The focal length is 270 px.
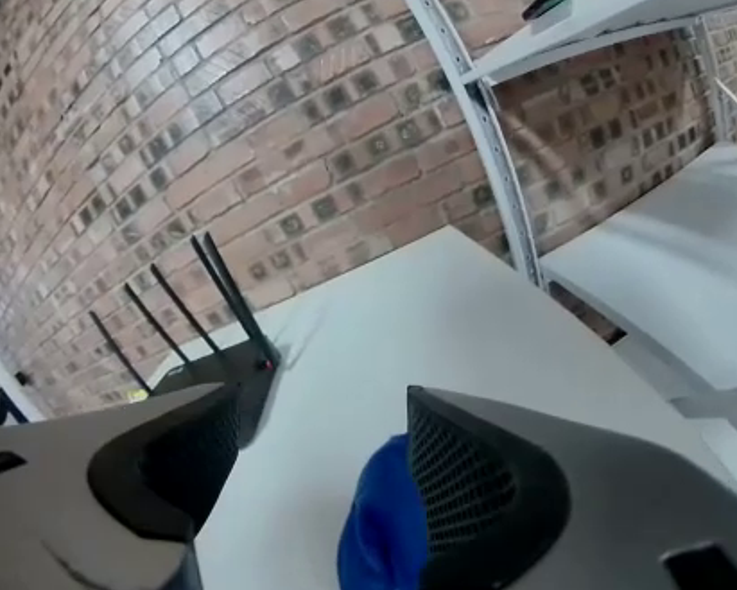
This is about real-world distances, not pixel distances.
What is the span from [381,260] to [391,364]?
0.983 feet

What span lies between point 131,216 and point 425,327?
71.2cm

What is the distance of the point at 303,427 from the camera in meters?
0.28

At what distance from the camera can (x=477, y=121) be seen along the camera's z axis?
420mm

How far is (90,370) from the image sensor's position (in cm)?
74.6

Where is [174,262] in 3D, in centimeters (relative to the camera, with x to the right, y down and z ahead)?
(-47.8, -6.8, 56.4)

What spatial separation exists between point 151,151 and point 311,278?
0.48m

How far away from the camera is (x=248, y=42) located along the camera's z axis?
14.16 inches

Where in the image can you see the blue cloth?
(381, 533)

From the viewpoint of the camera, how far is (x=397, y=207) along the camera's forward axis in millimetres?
542

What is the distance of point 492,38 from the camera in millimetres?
391

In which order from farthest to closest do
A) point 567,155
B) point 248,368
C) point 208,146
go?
point 567,155 → point 208,146 → point 248,368

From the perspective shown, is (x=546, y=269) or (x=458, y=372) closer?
(x=458, y=372)

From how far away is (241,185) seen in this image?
496 mm

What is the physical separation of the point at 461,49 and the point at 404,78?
0.12 metres

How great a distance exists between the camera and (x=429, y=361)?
0.959 feet

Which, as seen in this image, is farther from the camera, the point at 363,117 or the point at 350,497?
the point at 363,117

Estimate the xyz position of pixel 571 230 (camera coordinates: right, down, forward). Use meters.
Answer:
(0.500, -0.139, 0.587)
